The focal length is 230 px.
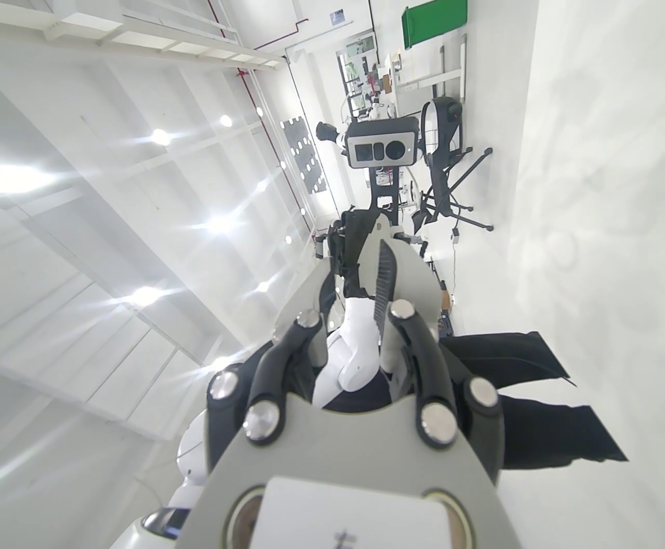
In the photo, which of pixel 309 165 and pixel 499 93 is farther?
pixel 309 165

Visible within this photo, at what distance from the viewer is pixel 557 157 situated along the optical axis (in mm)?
232

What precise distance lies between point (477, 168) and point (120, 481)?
219.16 inches

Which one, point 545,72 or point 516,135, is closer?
point 545,72

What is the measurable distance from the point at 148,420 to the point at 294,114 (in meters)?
7.176

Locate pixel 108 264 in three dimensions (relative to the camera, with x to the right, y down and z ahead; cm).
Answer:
(-337.9, 11.2, 321.1)

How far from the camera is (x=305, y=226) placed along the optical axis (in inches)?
302.98

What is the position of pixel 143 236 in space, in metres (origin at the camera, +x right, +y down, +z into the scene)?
(-3.169, -0.303, 3.502)

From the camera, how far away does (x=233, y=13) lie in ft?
17.794

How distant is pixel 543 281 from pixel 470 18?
2.404 meters

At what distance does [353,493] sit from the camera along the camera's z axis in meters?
0.047

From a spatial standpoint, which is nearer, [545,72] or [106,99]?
[545,72]

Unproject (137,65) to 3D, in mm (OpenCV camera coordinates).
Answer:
(-3601, -3205, 3861)

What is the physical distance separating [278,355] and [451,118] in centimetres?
268.5

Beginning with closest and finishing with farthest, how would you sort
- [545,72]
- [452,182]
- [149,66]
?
[545,72] < [452,182] < [149,66]

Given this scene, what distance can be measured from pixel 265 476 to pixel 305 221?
7898 millimetres

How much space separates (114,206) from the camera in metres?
3.256

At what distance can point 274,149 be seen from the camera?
265.48 inches

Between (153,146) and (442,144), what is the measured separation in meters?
4.600

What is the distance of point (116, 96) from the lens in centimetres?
353.5

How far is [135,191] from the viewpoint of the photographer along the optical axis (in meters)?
3.514

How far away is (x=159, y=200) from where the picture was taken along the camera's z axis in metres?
3.794

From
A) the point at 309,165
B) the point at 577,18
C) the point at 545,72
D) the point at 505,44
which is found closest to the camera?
the point at 577,18
